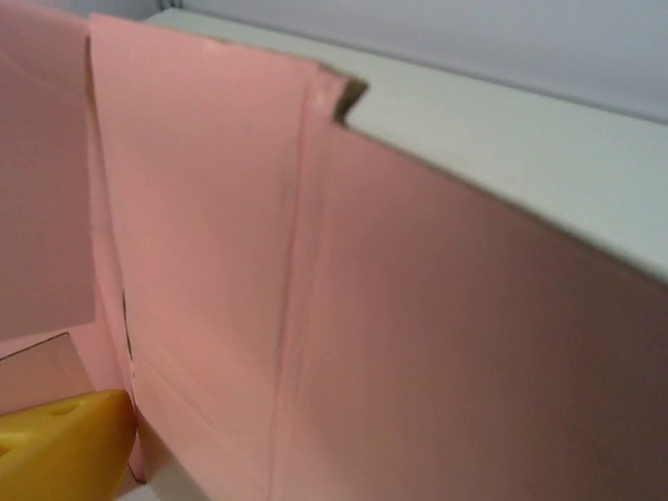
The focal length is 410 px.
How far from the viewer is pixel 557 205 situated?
1.054 ft

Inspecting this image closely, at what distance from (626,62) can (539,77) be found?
0.081 meters

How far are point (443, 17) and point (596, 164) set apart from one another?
26.2 cm

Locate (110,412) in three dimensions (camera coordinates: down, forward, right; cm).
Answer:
(3.4, 8.4, -4.7)

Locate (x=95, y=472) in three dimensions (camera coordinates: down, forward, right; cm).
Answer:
(4.4, 7.9, -4.7)

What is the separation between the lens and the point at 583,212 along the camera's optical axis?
0.314 metres

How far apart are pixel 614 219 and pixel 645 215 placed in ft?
0.078

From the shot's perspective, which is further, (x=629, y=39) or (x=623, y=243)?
(x=629, y=39)

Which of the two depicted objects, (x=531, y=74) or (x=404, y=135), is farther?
(x=531, y=74)

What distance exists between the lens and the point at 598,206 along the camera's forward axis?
317 millimetres

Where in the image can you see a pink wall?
[418, 314]

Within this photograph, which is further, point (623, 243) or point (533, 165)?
point (533, 165)

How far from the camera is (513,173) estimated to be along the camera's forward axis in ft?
1.147

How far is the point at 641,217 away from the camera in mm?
305

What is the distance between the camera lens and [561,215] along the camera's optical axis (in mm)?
313

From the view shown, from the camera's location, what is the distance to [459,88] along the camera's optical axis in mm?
446

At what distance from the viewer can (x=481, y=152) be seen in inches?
14.60

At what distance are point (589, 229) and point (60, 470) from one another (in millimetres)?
337
